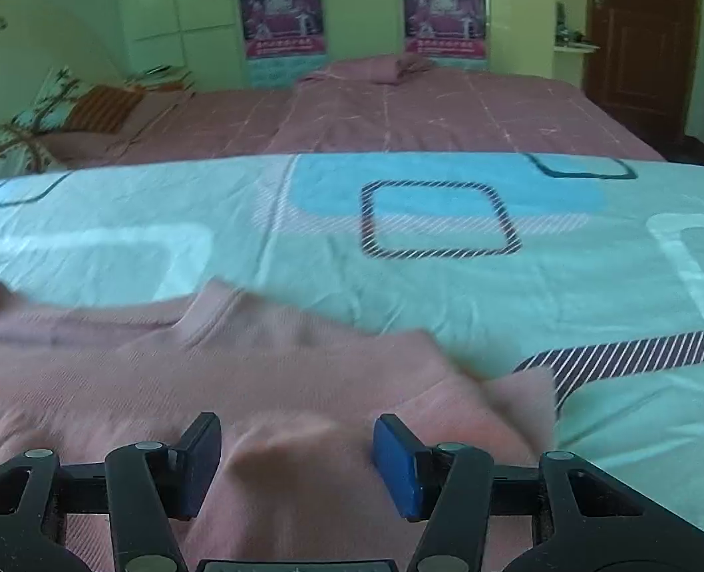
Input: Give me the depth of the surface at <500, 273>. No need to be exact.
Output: I'd estimate 0.29m.
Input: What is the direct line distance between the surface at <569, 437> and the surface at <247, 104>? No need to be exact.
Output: Roughly 1.61m in a straight line.
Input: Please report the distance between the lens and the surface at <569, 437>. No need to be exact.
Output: 0.20m or so.
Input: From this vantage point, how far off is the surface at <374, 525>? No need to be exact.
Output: 0.14m, roughly.
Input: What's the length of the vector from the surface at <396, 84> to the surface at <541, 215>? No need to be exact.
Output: Just about 1.29m.
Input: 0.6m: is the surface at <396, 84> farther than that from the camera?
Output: yes
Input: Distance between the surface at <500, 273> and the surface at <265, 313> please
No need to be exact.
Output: Best guess: 0.14m.
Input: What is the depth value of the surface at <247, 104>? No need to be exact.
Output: Estimated at 1.59m.
